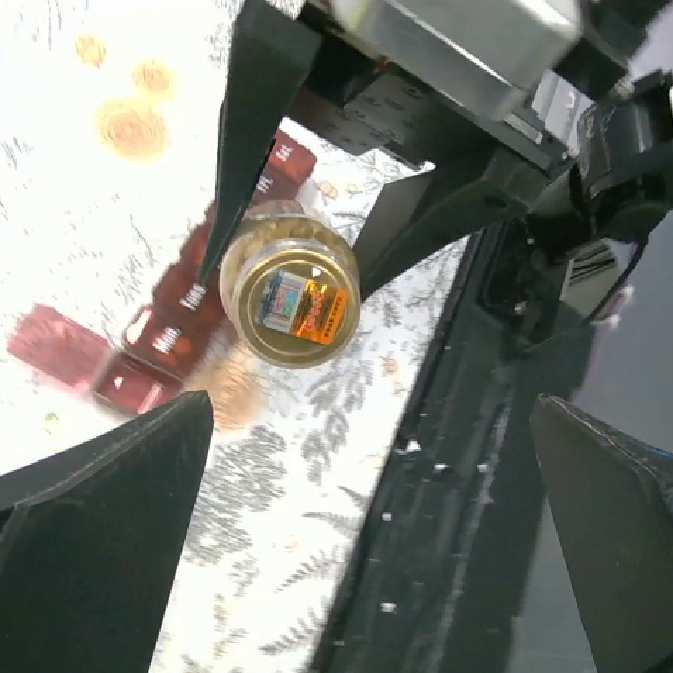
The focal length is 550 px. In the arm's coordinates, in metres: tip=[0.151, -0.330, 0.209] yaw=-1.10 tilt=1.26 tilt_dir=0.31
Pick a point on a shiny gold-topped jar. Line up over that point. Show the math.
Shiny gold-topped jar: at (290, 278)
Spot straight below the gripper: (225, 473)
Offset right in the image ≈ -0.021 m, ignoring height (the point only appears right of the landing spot because of the viewpoint)
Offset up in the image ≈ 0.040 m
Image right, in the arm's axes = (cos(yaw), sin(yaw)) = (cos(-1.10), sin(-1.10)) = (0.454, -0.891)
Image up, in the arm's axes = (-sin(yaw), cos(yaw)) = (0.891, 0.454)
Move = offset right * image right + offset up * image up = -0.021 * (0.454, -0.891) + 0.040 * (0.891, 0.454) = (0.026, 0.037) m
Goal = tip + move = (0.151, -0.330) + (0.026, 0.037) = (0.177, -0.293) m
Length of the move = sqrt(0.026^2 + 0.037^2) = 0.045 m
Lined up already (within 0.02 m)? 0.045 >= 0.02, so no
